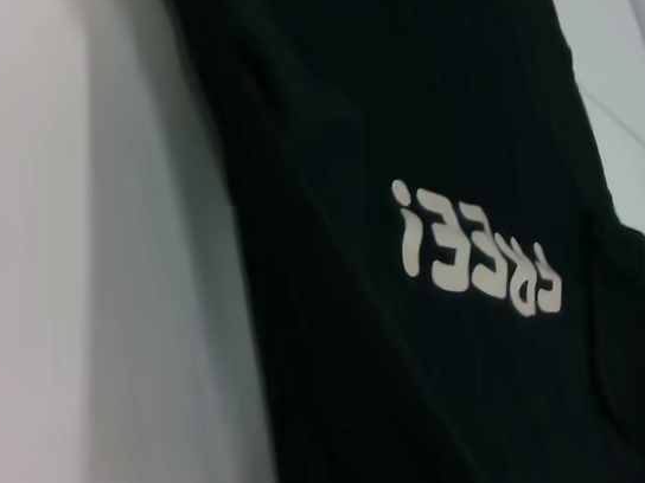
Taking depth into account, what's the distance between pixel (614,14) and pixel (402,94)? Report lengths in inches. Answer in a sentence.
The distance is about 27.0in.
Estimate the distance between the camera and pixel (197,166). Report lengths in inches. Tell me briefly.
Somewhere near 9.6in.
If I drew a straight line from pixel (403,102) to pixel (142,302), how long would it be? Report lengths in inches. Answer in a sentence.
I'd say 8.4in.
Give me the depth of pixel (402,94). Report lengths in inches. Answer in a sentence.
Pixel (402,94) sits about 15.0in away.
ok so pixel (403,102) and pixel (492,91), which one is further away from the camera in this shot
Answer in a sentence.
It would be pixel (492,91).
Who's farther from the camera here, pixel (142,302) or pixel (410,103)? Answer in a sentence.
It would be pixel (410,103).
